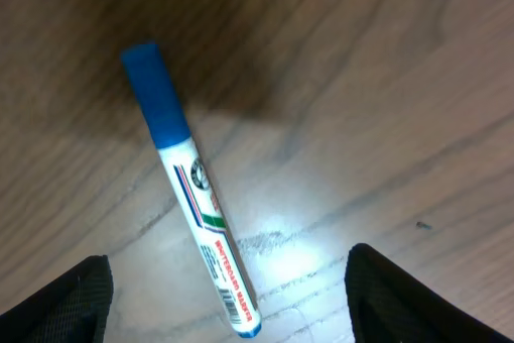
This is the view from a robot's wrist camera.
What is the depth gap between the gripper fingertips and the white marker at 146,71, along the approach direction only? Use cm. A rough figure will do. Return JSON. Answer: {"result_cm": 5}
What vertical offset, in the gripper frame, lies between the white marker at 146,71 and the gripper's approach axis? Use cm. A rough figure will do. Return JSON. Count up as positive. Answer: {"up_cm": 5}
